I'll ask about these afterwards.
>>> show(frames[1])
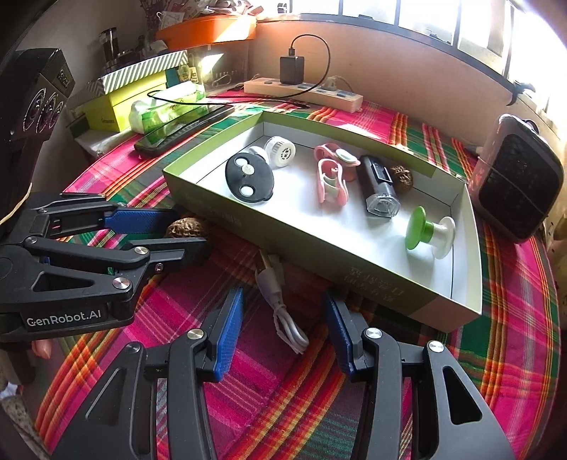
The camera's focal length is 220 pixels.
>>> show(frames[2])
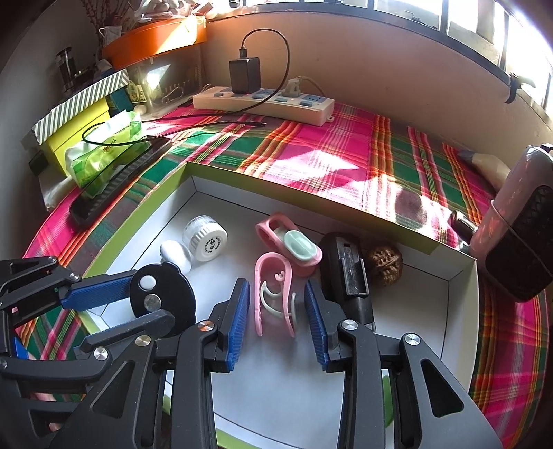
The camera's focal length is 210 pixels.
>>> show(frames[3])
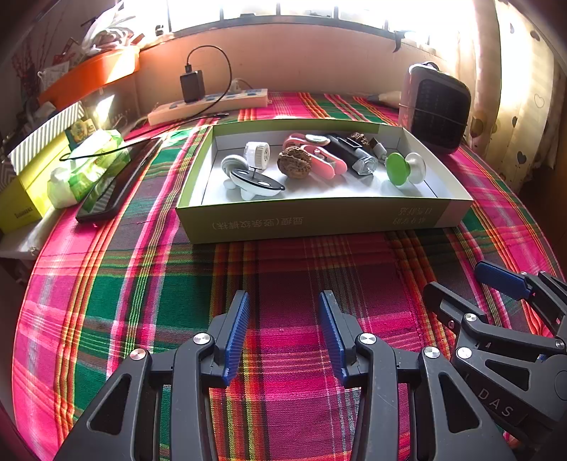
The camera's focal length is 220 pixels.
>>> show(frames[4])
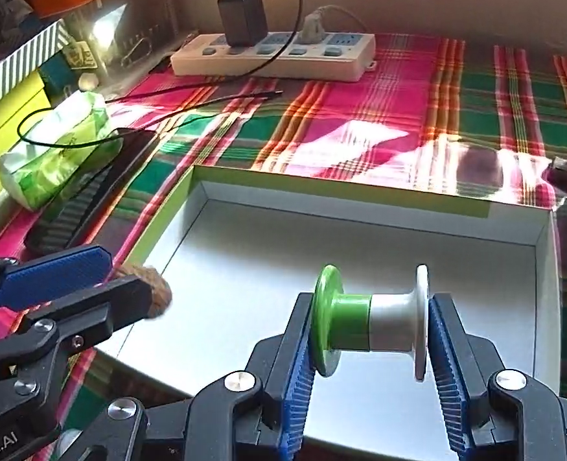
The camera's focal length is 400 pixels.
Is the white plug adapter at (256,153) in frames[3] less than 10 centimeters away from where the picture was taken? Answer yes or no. no
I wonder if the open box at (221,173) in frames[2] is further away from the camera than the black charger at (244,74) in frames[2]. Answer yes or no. no
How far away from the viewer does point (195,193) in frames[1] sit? 14.1 centimeters
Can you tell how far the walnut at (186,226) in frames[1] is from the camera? 12.8 centimeters
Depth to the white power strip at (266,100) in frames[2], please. 27.5 centimeters
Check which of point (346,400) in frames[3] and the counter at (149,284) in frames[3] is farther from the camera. the counter at (149,284) in frames[3]
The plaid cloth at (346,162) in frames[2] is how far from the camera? 21.4 centimeters
